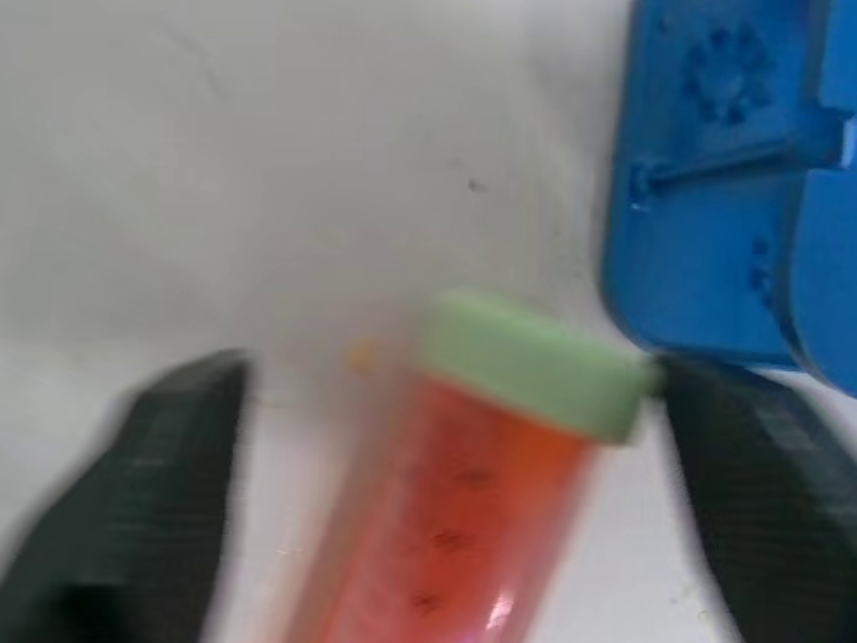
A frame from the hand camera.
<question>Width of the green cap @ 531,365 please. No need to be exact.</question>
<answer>15 millimetres</answer>
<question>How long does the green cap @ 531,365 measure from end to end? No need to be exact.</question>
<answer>35 millimetres</answer>
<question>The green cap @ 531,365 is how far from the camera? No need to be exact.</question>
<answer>101 millimetres</answer>
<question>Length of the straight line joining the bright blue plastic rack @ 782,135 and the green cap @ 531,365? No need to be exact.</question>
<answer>45 millimetres</answer>
